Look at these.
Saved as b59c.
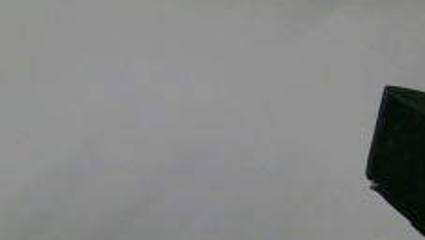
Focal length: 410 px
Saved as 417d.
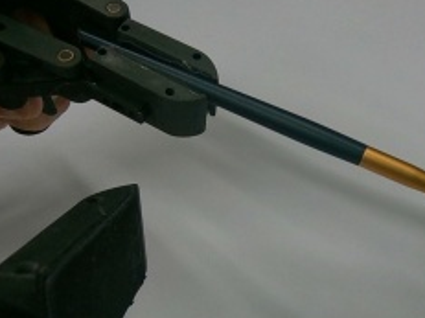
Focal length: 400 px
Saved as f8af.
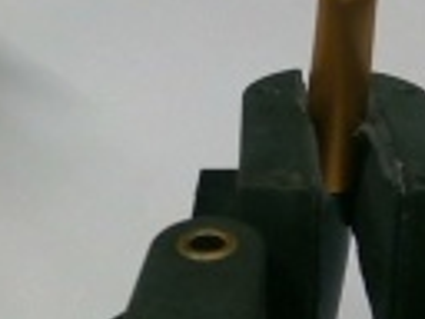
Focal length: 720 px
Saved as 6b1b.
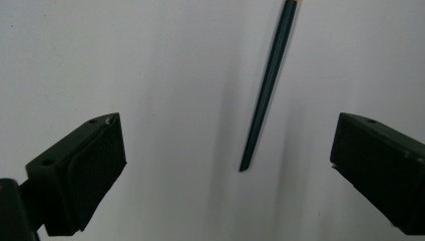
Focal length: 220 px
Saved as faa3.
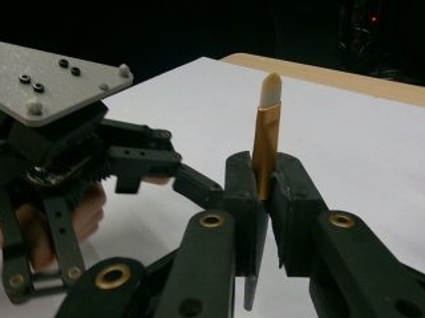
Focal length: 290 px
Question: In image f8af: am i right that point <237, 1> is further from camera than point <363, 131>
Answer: yes

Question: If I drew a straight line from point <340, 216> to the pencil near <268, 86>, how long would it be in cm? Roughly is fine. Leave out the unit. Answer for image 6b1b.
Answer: 9

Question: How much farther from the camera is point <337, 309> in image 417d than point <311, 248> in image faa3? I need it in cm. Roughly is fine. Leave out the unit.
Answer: 8

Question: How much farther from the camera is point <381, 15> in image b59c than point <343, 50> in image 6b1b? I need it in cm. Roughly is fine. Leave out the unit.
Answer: 17

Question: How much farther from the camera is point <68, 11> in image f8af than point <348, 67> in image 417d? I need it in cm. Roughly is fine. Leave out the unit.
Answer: 12

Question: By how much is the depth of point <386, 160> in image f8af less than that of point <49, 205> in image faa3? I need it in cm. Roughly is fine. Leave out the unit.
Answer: 7

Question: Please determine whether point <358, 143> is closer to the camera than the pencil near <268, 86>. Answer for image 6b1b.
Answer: yes

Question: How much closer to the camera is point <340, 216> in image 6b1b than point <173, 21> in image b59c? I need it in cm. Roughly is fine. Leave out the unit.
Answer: 14

